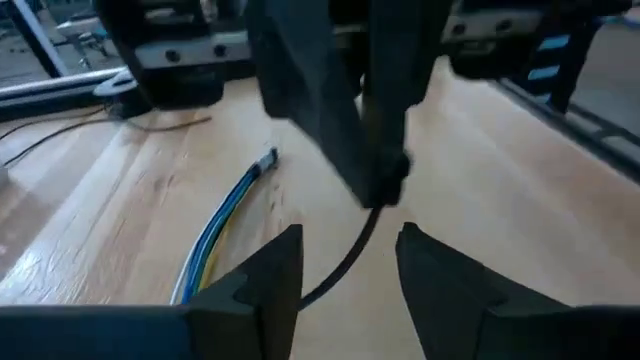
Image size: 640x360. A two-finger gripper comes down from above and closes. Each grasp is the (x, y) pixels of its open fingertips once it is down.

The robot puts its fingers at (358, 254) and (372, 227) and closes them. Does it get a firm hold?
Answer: No

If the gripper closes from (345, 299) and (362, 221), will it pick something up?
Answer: No

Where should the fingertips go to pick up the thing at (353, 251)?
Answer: [[339, 245], [376, 262]]

